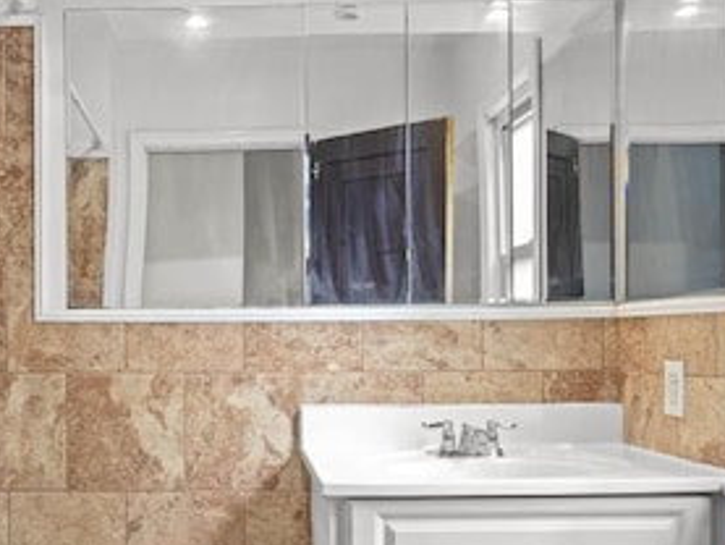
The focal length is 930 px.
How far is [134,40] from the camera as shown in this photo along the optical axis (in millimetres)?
2447

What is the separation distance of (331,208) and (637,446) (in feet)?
3.21

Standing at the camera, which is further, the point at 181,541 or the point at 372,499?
the point at 181,541

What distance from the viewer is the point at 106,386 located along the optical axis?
237 centimetres

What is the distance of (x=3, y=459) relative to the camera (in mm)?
2318

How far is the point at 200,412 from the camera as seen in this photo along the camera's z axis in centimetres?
240

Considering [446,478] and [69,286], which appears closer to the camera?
[446,478]

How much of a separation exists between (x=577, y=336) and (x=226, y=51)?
119 cm

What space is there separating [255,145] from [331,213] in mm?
267

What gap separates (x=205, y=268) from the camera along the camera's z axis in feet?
7.97

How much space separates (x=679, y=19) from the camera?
2.28 metres

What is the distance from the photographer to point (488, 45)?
256 centimetres

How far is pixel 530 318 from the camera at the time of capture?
2532mm

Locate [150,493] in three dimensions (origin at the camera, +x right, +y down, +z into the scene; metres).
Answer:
(-0.56, 0.58, 2.36)

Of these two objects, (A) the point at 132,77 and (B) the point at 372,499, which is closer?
(B) the point at 372,499

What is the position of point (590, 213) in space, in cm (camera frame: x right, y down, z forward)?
(57, -14, 253)

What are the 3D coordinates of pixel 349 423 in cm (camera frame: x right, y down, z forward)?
(-4, 39, 242)

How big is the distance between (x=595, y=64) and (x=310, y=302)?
94 cm

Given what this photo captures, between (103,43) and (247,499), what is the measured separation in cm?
126

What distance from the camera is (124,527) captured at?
234 cm

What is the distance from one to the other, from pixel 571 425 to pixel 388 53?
1.08 meters
